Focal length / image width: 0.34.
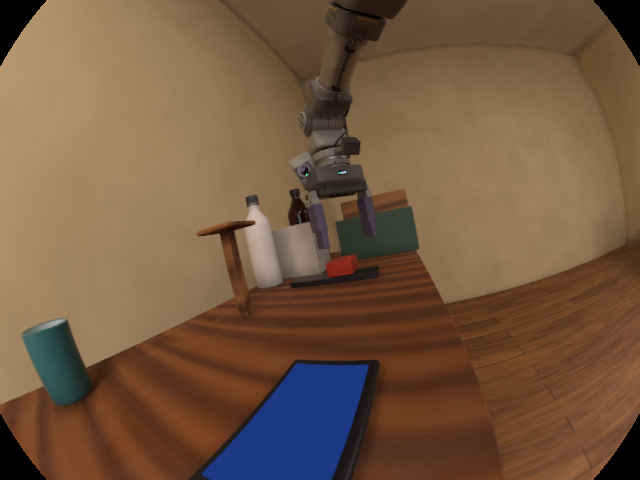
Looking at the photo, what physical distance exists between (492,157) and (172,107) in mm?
2427

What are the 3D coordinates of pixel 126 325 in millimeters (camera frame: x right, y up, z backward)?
(-481, -213, -365)

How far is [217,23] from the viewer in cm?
76.8

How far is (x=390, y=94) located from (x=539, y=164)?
5.746 ft

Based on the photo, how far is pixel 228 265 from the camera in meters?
0.310

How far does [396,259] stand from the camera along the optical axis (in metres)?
0.500

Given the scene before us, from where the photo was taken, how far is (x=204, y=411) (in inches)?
4.14

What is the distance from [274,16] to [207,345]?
2.095 meters

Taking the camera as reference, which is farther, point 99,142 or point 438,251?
point 438,251

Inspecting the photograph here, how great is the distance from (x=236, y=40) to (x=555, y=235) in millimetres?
3327

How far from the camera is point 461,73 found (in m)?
1.491

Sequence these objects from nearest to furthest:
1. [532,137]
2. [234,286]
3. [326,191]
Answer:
[234,286] < [326,191] < [532,137]

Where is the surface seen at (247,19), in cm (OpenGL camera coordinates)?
(-56.9, 173.1, -102.5)

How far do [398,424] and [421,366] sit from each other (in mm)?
52

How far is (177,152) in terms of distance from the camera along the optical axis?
60.4cm

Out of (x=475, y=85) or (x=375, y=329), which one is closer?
(x=375, y=329)

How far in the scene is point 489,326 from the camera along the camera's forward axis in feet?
3.985

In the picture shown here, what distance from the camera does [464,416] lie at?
0.067m

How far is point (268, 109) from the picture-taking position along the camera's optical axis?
128.3cm

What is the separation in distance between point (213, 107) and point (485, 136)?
226.2 cm

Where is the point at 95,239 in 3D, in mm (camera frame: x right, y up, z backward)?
(-538, 1, -327)

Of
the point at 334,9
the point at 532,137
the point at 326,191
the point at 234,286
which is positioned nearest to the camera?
the point at 334,9

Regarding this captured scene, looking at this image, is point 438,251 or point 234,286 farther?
point 438,251
